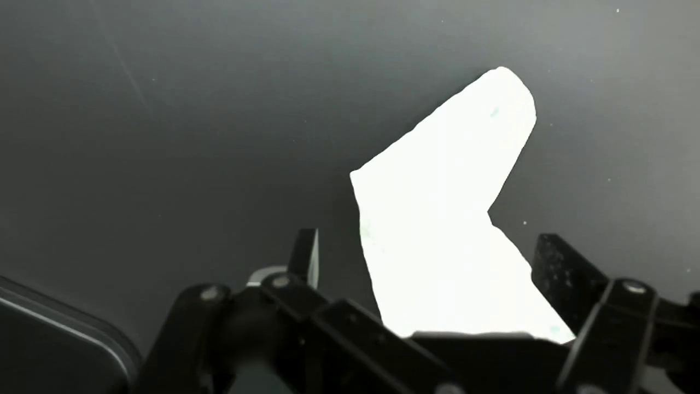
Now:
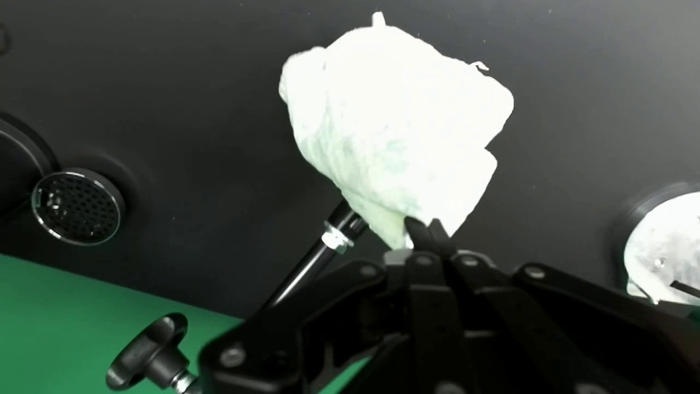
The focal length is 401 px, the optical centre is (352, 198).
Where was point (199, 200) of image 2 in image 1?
out of view
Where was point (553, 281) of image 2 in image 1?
on the gripper
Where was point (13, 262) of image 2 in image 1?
out of view
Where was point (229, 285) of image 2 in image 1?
out of view
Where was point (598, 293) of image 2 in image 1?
on the gripper
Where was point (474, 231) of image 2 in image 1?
out of view
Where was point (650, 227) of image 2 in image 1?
out of view
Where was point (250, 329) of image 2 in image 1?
on the gripper
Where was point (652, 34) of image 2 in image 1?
out of view
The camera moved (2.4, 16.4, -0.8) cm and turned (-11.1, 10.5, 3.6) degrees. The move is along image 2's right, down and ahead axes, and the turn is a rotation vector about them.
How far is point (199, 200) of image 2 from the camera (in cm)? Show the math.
Match in image 1: out of view, so can't triangulate
Depth ~ 47.4 cm
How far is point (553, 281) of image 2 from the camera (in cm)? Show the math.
Match in image 1: it moves with the camera, so can't triangulate
Depth ~ 11.6 cm
